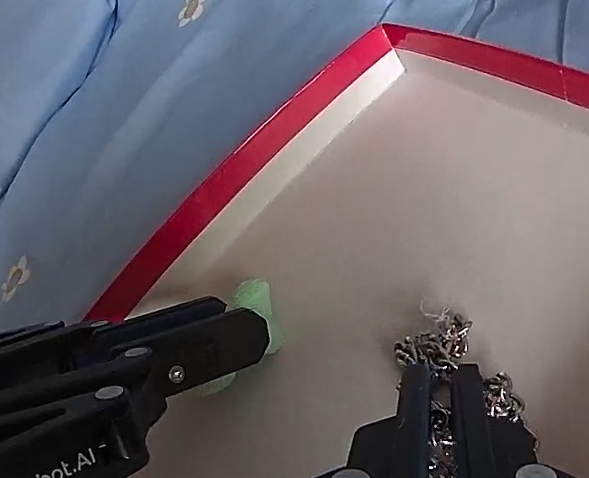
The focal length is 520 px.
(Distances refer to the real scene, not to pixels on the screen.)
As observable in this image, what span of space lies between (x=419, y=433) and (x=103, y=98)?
51.8cm

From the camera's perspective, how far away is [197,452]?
17.1 cm

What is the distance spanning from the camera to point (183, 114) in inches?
14.24

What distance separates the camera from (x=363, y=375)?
0.153 m

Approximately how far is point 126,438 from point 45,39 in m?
0.670

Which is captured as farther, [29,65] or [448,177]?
[29,65]

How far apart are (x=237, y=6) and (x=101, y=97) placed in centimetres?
19.5

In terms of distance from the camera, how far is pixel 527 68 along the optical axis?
158mm

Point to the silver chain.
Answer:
[436, 343]

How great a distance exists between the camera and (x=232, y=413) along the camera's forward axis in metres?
0.172

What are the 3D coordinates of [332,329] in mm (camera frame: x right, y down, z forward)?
(12, 30, 170)

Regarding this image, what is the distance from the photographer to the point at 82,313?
271 millimetres

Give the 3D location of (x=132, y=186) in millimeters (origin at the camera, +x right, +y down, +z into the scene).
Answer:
(-111, -35, 339)

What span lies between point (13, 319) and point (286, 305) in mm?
281

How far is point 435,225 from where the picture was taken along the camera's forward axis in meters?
0.170

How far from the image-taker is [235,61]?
14.68 inches

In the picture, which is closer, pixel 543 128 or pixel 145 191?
pixel 543 128

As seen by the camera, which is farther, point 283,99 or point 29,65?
point 29,65
